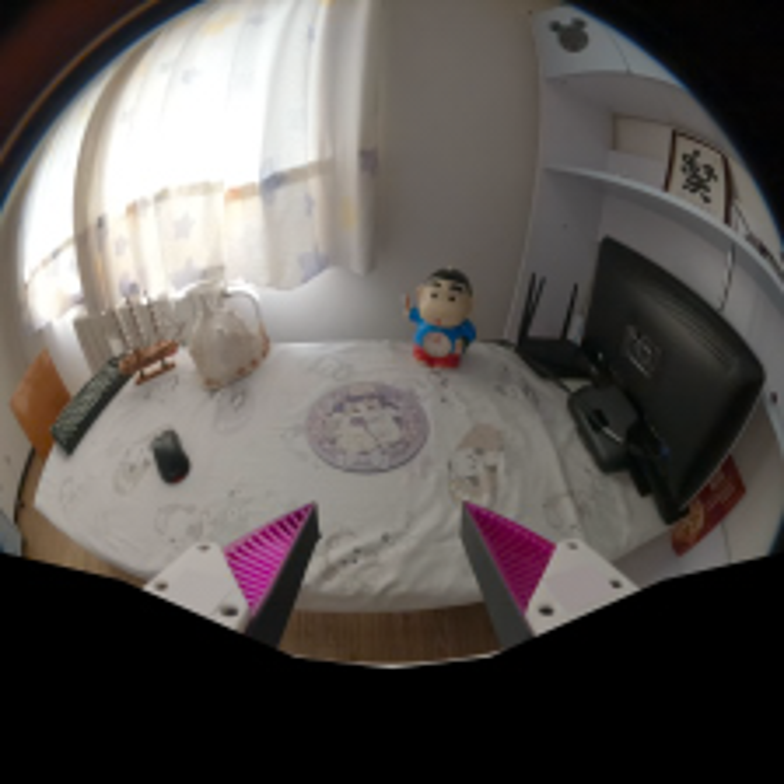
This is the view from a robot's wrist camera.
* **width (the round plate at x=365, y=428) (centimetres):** 22
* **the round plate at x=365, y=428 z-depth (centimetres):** 55
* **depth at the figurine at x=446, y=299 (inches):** 23
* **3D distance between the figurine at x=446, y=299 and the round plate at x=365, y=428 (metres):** 0.30
